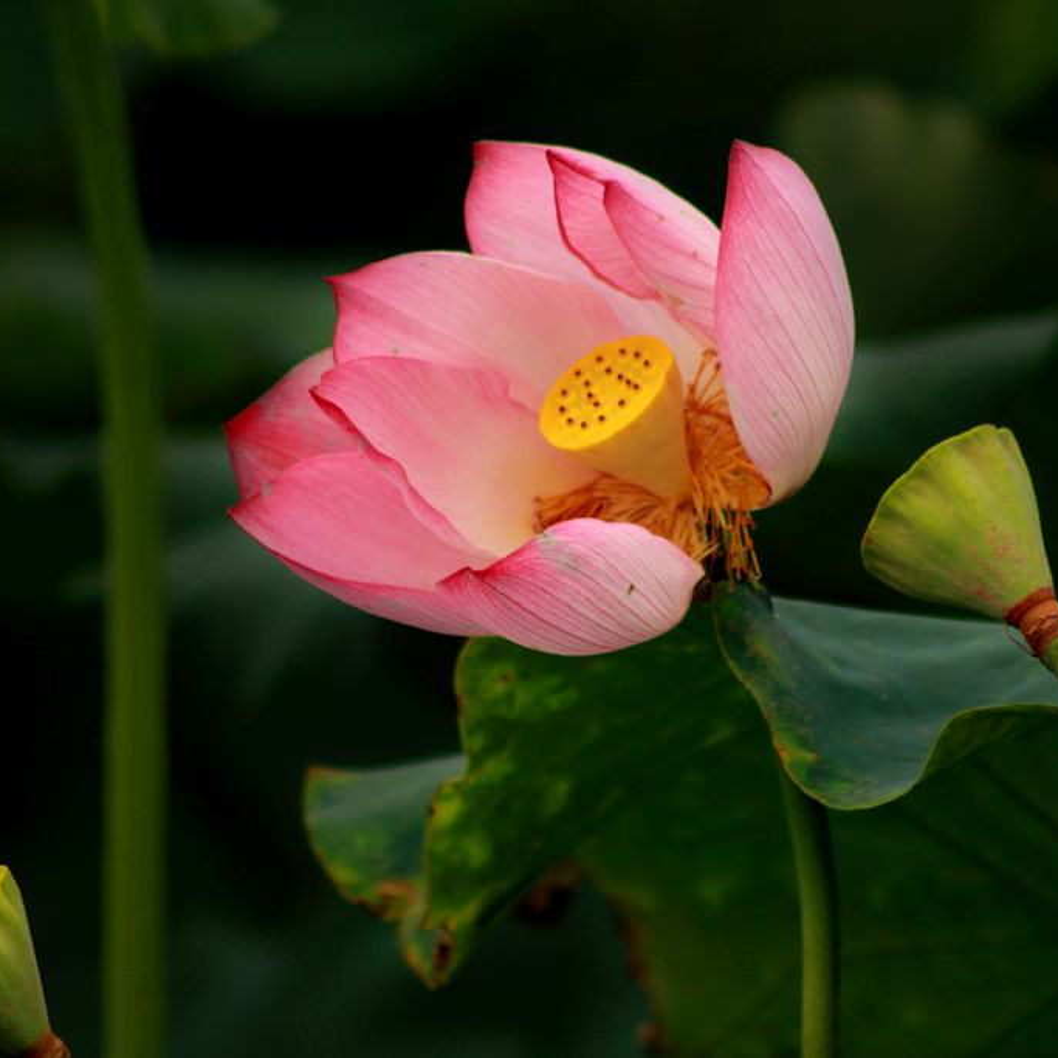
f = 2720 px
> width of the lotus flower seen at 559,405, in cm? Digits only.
18.0
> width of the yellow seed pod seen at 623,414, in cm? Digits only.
3.8
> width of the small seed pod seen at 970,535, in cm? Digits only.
4.3
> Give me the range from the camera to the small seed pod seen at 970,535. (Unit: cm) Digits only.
70.0
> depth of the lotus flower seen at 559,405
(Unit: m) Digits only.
0.776
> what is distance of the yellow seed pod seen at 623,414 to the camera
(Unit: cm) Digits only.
75.7
